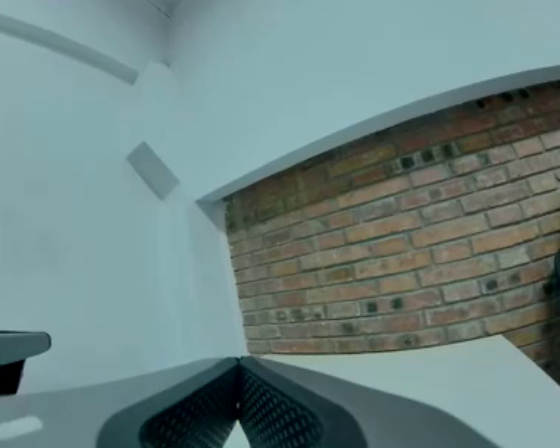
the spot at [397, 74] distance to camera (cm): 55.2
proximity winner the spot at [99, 212] vs the spot at [159, 80]: spot at [99, 212]
the spot at [371, 140] camera distance (cm): 72.3
the spot at [149, 347] depth (from camera) (cm): 60.7
sensor-to-spot at [303, 172] distance (cm): 82.0
camera-to-spot at [321, 328] distance (cm): 71.4
